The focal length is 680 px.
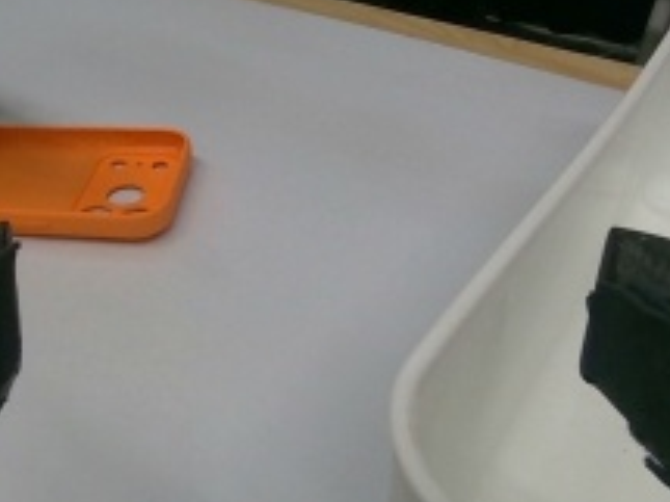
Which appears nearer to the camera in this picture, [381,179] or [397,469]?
[397,469]

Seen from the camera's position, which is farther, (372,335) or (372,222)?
(372,222)

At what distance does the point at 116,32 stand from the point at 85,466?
35.1 centimetres

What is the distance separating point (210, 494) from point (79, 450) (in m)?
0.041

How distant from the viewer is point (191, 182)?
307 millimetres

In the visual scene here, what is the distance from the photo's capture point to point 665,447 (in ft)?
0.276

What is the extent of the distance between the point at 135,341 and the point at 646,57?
1649 mm

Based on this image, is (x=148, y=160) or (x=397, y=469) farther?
(x=148, y=160)

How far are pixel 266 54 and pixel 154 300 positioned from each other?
0.778 ft

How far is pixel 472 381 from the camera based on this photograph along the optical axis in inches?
5.62

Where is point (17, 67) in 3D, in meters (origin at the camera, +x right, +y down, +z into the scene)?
(-0.200, -0.116, 0.399)

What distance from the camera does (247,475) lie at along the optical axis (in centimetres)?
19.2

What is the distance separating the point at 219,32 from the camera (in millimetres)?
461

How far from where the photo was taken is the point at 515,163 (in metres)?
0.337

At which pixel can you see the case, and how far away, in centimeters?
[17, 182], 29.5 centimeters

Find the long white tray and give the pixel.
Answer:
[568,304]

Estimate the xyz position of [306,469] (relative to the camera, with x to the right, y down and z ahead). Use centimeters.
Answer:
(-0.9, 6.2, 19.5)

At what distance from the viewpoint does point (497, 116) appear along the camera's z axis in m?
0.376

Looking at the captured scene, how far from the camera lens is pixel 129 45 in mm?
434
